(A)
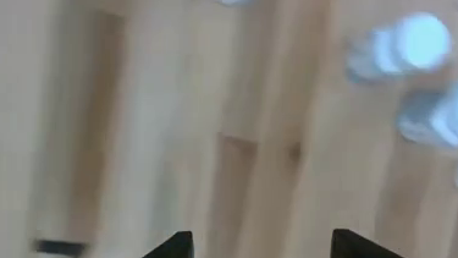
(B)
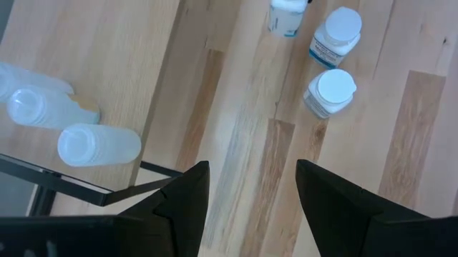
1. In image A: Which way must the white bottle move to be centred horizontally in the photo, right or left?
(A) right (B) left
B
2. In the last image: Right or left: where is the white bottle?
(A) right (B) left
A
